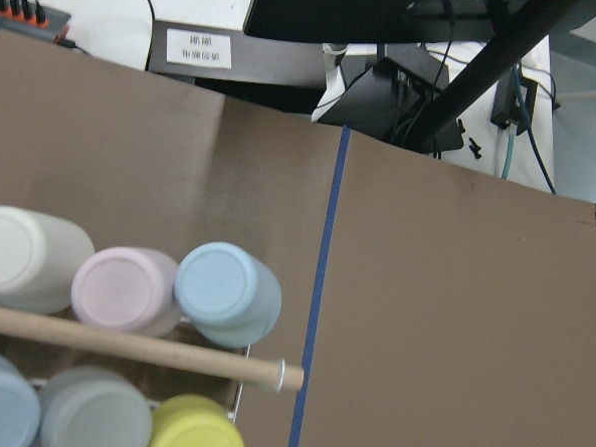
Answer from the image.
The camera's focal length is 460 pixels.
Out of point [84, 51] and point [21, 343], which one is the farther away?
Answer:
point [84, 51]
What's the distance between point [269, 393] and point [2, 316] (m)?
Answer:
~0.265 m
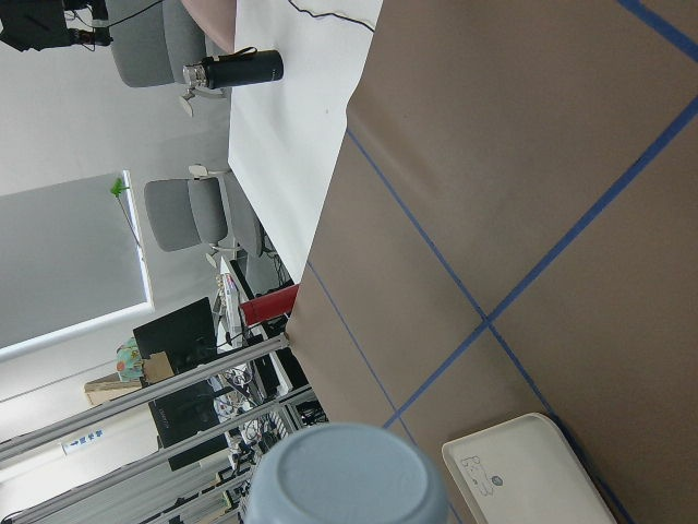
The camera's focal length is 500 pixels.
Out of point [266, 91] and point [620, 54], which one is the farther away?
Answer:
point [266, 91]
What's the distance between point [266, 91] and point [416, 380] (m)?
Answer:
~0.868 m
